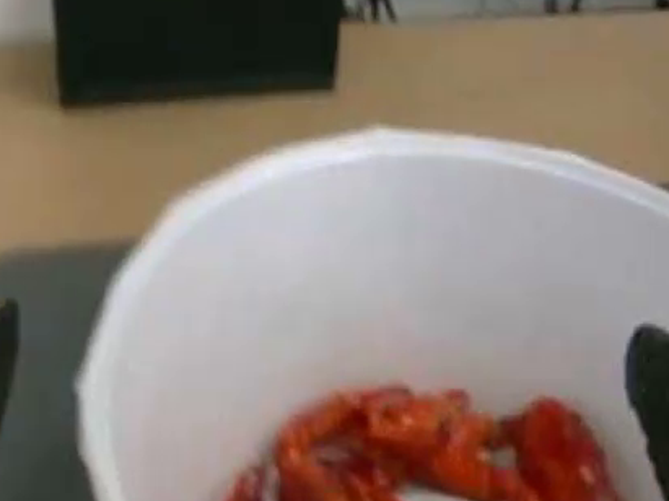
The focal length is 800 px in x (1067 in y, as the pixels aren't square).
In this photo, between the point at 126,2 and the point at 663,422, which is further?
the point at 126,2

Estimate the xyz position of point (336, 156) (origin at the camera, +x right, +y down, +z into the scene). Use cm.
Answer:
(0.0, -2.6, 31.0)

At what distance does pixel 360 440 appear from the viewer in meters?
0.308

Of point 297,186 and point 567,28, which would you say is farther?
point 567,28

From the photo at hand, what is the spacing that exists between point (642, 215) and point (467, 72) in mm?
380

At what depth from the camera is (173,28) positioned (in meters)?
0.548

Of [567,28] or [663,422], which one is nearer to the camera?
[663,422]

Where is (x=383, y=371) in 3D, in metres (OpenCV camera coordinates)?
(0.019, 0.037, 0.324)

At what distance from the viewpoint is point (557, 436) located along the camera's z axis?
0.300 meters

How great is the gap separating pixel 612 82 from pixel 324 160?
1.477 feet

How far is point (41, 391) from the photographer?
0.345 m

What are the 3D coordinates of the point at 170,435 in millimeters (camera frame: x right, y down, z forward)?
(-54, 45, 252)

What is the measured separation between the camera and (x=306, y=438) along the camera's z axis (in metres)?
0.302

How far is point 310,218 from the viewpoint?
1.002ft

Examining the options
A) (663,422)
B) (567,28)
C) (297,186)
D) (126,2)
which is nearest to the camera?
(663,422)

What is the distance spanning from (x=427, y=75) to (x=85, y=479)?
1.385ft

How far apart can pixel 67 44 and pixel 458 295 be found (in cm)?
32.6

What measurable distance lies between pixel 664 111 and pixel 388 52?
219 mm

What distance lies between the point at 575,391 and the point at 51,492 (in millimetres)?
210

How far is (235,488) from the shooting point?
28.1 cm

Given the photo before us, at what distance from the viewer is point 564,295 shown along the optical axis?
315 millimetres

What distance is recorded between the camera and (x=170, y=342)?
254 mm

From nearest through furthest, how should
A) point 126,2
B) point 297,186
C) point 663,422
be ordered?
1. point 663,422
2. point 297,186
3. point 126,2
